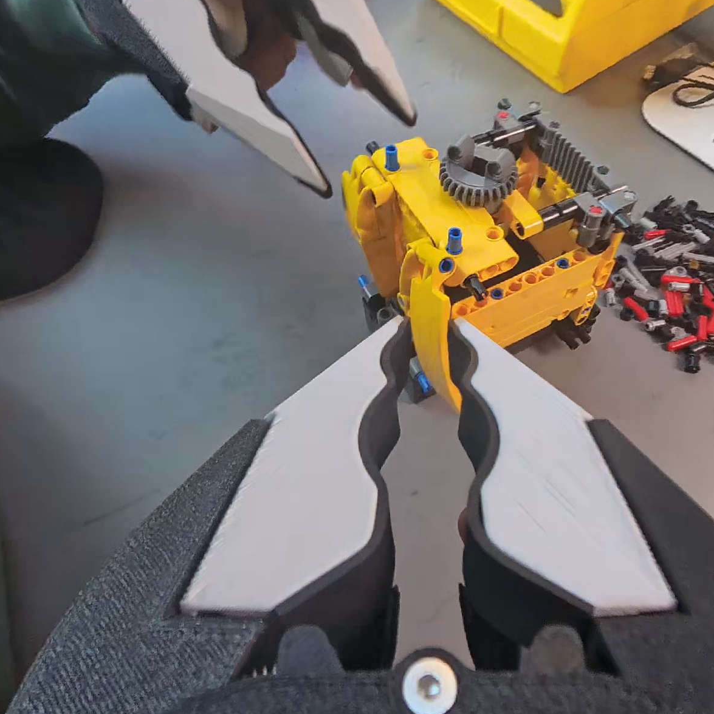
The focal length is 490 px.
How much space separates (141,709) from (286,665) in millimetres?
15

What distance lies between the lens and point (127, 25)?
21.0 centimetres

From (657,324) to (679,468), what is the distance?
3.12 inches

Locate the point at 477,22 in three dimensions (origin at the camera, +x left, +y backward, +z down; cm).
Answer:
(-9.5, -37.1, -25.4)

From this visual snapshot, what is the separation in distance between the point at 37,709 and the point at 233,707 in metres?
0.023

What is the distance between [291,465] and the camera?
0.087 metres

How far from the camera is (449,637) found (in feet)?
0.625

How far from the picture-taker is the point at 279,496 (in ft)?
0.265

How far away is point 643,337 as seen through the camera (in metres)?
0.246

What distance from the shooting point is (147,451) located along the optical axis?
0.254m

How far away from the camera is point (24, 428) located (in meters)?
0.269

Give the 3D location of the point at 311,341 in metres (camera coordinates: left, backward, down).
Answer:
(0.022, -0.274, -0.007)

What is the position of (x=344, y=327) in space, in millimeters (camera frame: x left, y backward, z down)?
(4, -275, -15)

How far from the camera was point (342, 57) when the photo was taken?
0.726ft

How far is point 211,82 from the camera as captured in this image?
0.209 meters
